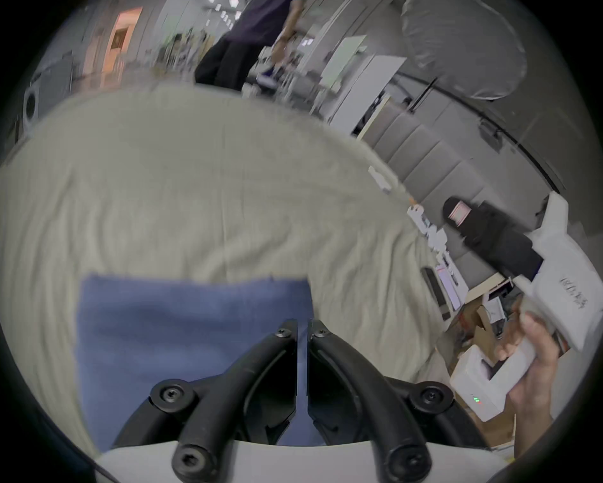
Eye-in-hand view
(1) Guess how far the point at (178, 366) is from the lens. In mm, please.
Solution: 112
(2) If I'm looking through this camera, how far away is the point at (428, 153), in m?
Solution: 0.691
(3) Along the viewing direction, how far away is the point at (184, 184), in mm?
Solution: 235
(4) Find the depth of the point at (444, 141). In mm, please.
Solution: 612
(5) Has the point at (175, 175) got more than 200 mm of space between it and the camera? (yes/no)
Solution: yes
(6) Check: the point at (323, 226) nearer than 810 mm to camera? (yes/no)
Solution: yes
